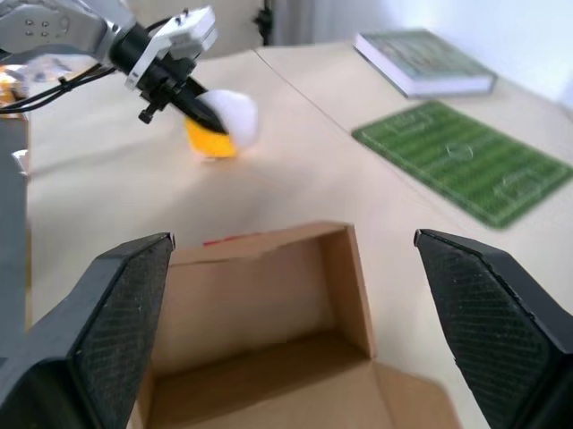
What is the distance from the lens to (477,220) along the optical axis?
365mm

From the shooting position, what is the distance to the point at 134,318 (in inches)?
2.96

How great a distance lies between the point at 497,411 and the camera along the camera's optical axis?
0.068 m

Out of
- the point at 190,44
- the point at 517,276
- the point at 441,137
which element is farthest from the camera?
the point at 441,137

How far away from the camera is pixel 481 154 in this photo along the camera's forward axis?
1.458 ft

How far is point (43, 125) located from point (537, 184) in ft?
2.108

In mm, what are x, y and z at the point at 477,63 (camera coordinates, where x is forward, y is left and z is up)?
(621, -348, 270)

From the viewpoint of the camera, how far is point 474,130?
488mm

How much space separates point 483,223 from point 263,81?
415 mm

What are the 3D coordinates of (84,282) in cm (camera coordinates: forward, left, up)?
(6.8, 3.8, -1.3)

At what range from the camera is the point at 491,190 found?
0.397 m

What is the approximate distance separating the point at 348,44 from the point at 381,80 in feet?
0.615

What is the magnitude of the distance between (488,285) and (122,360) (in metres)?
0.074

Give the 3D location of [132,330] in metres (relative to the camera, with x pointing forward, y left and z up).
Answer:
(0.073, 0.031, -0.024)

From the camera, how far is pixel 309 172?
414 mm

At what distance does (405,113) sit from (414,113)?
1.3 cm

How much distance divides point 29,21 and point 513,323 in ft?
1.283

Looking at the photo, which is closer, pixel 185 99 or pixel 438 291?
pixel 438 291

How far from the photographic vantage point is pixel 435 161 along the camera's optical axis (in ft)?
1.418

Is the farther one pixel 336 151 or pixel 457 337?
pixel 336 151

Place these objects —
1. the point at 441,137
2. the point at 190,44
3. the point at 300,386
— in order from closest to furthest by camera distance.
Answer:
1. the point at 300,386
2. the point at 190,44
3. the point at 441,137

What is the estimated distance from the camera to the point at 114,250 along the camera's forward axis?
8.5cm

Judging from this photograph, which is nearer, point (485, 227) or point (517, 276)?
point (517, 276)
